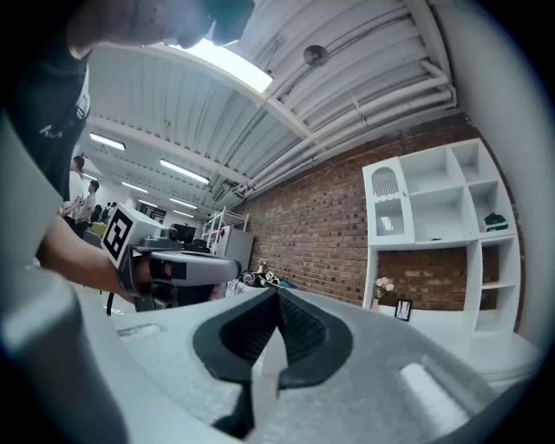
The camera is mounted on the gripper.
Operator: Along the viewing direction, how far away is point (266, 185)?
[a] 8.6 m
[b] 2.7 m
[c] 4.8 m
Robot: [b] 2.7 m
Operator: Of point (214, 238) and point (327, 179), which one is farther from the camera?
[a] point (214, 238)
[b] point (327, 179)
Robot: [a] point (214, 238)
Operator: How far off is point (247, 193) from whoever took this picture?
[a] 3.3 m
[b] 5.4 m
[c] 2.0 m
[d] 8.8 m
Robot: [a] 3.3 m
Operator: 0.6 m — is point (355, 218) closer than that to the camera?
[a] Yes
[b] No
Robot: [b] No
Operator: Of the two, point (350, 296) and point (287, 241), which is closest to the camera?
[a] point (287, 241)
[b] point (350, 296)
Robot: [b] point (350, 296)
